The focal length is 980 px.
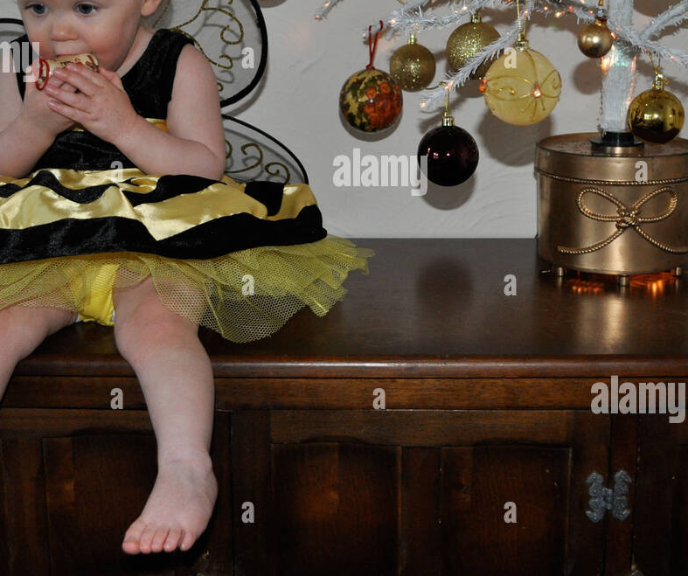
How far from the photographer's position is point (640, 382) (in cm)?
104

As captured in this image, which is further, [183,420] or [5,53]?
[5,53]

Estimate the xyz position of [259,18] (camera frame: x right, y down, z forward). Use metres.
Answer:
(-0.12, -0.37, 1.34)

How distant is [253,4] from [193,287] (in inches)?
17.9

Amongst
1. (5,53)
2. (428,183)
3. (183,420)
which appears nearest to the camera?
(183,420)

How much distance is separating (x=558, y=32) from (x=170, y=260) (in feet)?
2.34

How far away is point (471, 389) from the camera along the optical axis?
106cm

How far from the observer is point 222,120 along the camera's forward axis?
4.48 feet

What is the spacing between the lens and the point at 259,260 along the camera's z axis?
1153mm

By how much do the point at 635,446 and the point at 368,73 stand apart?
1.93 ft

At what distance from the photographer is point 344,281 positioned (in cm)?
132

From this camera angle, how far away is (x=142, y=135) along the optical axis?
3.79 feet

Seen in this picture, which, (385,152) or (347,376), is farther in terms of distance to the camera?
(385,152)

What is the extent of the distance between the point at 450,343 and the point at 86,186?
0.46m

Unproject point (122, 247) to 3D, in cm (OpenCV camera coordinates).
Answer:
(-24, -4, 108)

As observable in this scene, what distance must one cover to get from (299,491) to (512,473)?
0.78 ft

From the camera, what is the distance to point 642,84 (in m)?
1.47

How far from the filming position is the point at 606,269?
1259 mm

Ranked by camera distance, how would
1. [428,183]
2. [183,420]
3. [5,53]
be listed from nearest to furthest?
[183,420] < [5,53] < [428,183]

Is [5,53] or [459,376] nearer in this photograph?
[459,376]

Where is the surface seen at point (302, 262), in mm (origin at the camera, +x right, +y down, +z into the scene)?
(-51, -32, 1203)

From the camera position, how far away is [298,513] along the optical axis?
3.68ft

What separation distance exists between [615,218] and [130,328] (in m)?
0.62
